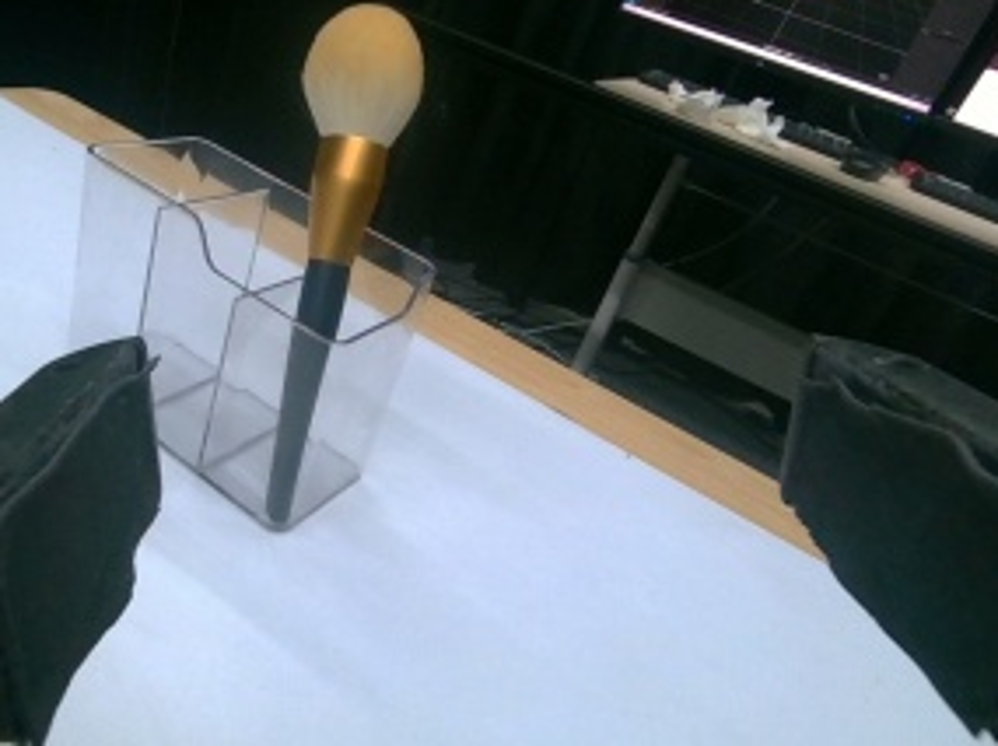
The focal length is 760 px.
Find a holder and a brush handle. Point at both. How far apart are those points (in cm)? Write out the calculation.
Holder: at (194, 222), depth ≈ 25.9 cm
Brush handle: at (327, 278), depth ≈ 28.1 cm
Difference across the image ≈ 4.7 cm
Depth difference = 28.1 − 25.9 = 2.2 cm
Distance = √(difference across the image² + depth difference²) = √(4.7² + 2.2²) = 5.2 cm
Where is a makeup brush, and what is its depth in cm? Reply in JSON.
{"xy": [362, 64], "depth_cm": 26.8}
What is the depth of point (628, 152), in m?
2.034
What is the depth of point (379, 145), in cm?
27.7
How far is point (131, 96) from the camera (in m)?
1.486
